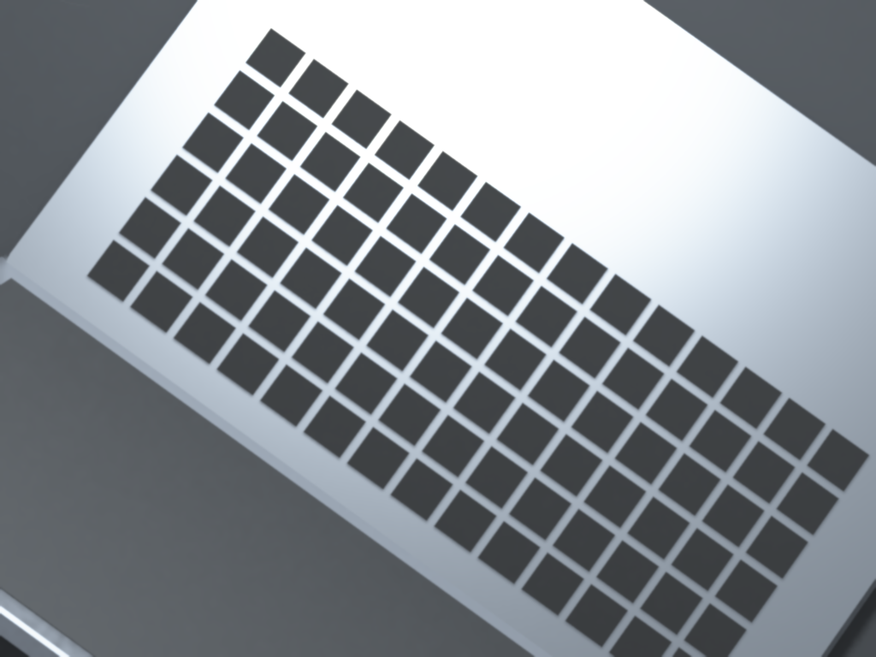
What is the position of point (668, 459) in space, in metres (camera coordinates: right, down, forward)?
(0.082, 0.047, 0.970)

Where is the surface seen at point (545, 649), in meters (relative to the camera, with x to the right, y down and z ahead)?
(0.038, 0.113, 0.963)

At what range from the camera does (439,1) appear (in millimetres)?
985

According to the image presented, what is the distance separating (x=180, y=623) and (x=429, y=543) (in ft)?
0.50

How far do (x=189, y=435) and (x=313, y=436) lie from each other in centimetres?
4.9

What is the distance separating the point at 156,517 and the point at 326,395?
11.0cm

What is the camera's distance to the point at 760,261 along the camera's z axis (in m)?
0.98

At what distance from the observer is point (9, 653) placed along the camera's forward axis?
971 millimetres

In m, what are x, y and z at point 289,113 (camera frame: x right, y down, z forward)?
(-0.053, -0.077, 0.979)

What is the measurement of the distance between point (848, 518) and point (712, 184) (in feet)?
0.42

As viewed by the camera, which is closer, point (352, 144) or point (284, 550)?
point (284, 550)

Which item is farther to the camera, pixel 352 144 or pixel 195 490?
pixel 352 144

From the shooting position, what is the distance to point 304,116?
38.54 inches

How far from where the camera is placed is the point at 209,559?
0.88 metres

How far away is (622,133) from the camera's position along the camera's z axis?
982 millimetres

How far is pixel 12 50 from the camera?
3.254 feet

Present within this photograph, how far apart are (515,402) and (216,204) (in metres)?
0.13

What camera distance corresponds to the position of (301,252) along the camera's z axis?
97.4 centimetres

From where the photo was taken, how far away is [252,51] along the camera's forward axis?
981mm

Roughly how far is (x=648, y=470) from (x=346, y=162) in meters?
0.15

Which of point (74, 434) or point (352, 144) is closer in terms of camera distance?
point (74, 434)
